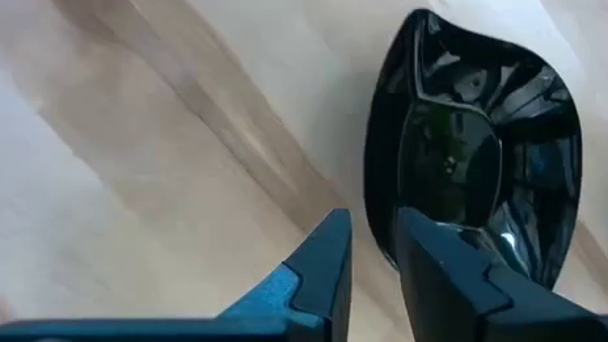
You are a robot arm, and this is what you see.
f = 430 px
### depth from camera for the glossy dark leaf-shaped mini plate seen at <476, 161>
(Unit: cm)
14.2cm.

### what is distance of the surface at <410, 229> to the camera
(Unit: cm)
9.2cm.

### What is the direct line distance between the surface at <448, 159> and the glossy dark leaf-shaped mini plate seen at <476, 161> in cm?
1.1cm.

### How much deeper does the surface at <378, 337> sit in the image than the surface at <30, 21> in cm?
2.3cm.

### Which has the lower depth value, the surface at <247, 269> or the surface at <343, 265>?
The surface at <343, 265>.

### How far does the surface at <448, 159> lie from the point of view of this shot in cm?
14.0cm.

